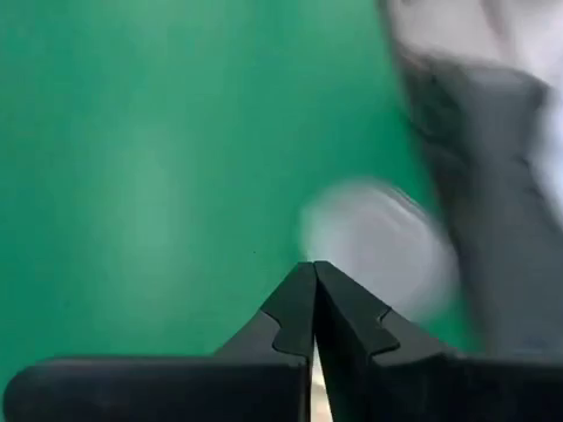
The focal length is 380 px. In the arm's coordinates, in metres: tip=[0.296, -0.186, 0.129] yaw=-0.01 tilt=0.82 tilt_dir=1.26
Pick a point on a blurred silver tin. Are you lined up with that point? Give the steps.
Blurred silver tin: pixel (374, 239)
Spot straight below the gripper: (230, 337)
Offset right in the image ≈ 0.105 m
Offset up in the image ≈ 0.075 m
Image right, in the arm's axes = (cos(yaw), sin(yaw)) = (cos(-0.01), sin(-0.01)) = (1.000, -0.010)
Image up, in the arm's axes = (-sin(yaw), cos(yaw)) = (0.010, 1.000)
Move = offset right · image right + offset up · image up = 0.105 · (1.000, -0.010) + 0.075 · (0.010, 1.000) = (0.106, 0.074) m
Target = tip + move = (0.296, -0.186) + (0.106, 0.074) = (0.402, -0.112) m
Distance to move = √(0.106² + 0.074²) = 0.129 m
Lined up (within 0.02 m)? 0.129 ≥ 0.02, so no
